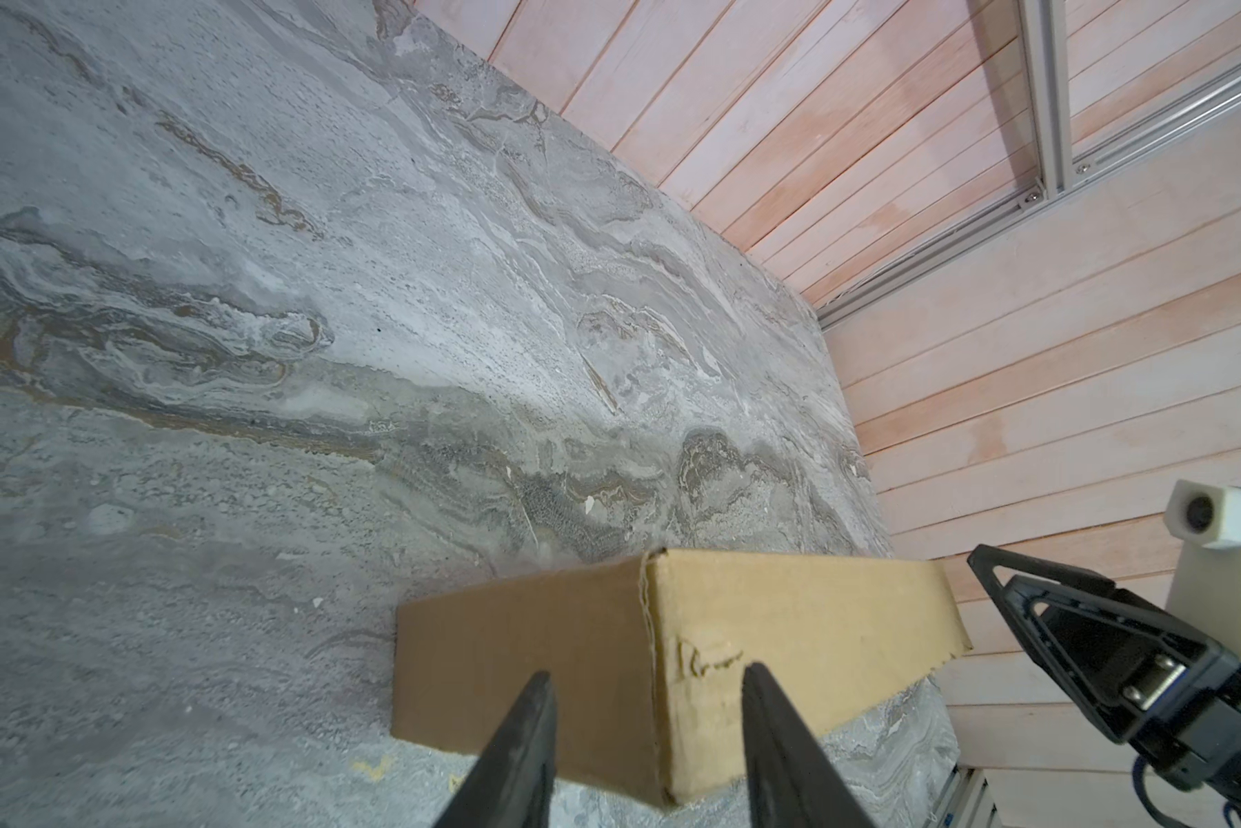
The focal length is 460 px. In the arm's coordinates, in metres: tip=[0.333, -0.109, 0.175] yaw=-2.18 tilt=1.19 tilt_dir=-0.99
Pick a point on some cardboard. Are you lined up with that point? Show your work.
Cardboard: pixel (645, 633)
Where the gripper would land if it went straight down: (373, 728)
Error right in the image: about 0.006 m
Error up in the image: about 0.013 m
Image right, in the arm's axes = (cos(yaw), sin(yaw)) = (cos(-2.18), sin(-2.18)) = (-0.572, -0.820)
Image up, in the arm's axes = (-sin(yaw), cos(yaw)) = (0.820, -0.572)
Move = error right * image right + error up * image up = 0.006 * (-0.572, -0.820) + 0.013 * (0.820, -0.572) = (0.007, -0.012) m
Target = tip + move = (0.333, -0.109) + (0.007, -0.012) = (0.340, -0.121) m
Distance to move = sqrt(0.007^2 + (-0.012)^2) = 0.014 m
Lined up (within 0.02 m)? 0.014 < 0.02, so yes
